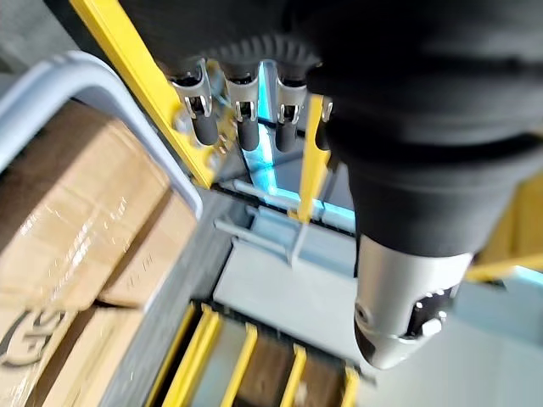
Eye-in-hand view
The scene depth at the spot at pixel 384,267 is 8.8 cm.
Of the spot at pixel 126,101 and the spot at pixel 185,49, the one sitting further away is the spot at pixel 126,101.
How much farther the spot at pixel 203,178 is than the spot at pixel 262,32 from the camera: 83.3 cm.
From the camera's viewpoint, the closer of the spot at pixel 229,77 and the spot at pixel 173,38 is the spot at pixel 173,38.
The estimated distance from the spot at pixel 185,49 to the spot at pixel 126,101 is 24.2 cm.
The direct distance between the spot at pixel 262,32 and the spot at pixel 384,267 works out to 8.0 cm.
